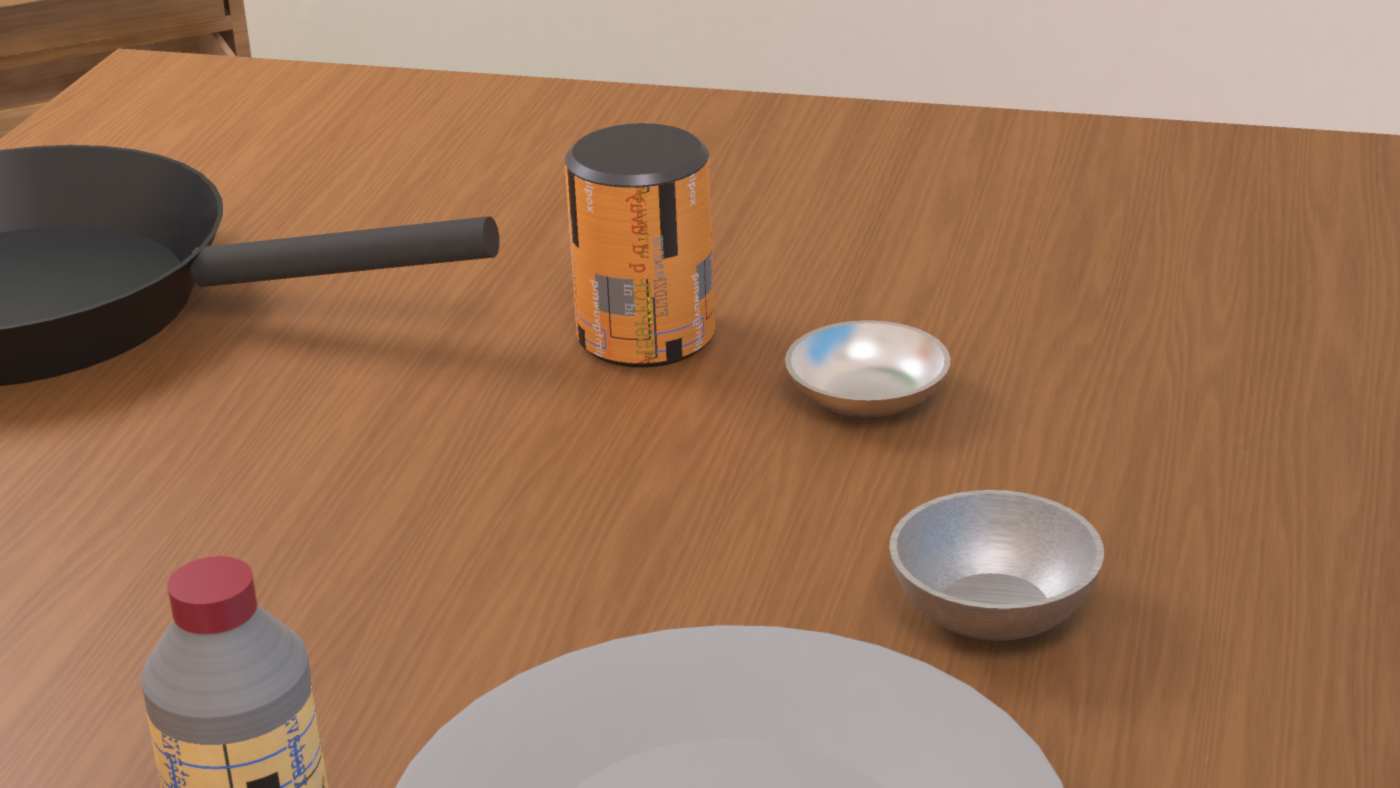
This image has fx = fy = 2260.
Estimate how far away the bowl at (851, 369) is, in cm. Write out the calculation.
Real size ~ 8.1 cm
Edges: (787, 369), (948, 369)
Size in the image = 948 - 787 = 161 px
Distance = focal length * real size / size in the image = 2260 * 8.1 / 161 = 113.7 cm
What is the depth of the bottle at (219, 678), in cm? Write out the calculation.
Real size ~ 5.9 cm
Edges: (142, 690), (309, 666)
Size in the image = sqrt((309 - 142)**2 + (690 - 666)**2) = 169 px
Distance = focal length * real size / size in the image = 2260 * 5.9 / 169 = 78.9 cm
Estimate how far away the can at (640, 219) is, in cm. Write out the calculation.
Real size ~ 12.7 cm
Edges: (634, 123), (650, 366)
Size in the image = sqrt((650 - 634)**2 + (366 - 123)**2) = 244 px
Distance = focal length * real size / size in the image = 2260 * 12.7 / 244 = 117.6 cm
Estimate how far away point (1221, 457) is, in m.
1.085
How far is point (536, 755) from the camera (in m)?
0.890
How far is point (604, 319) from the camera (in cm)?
117.0
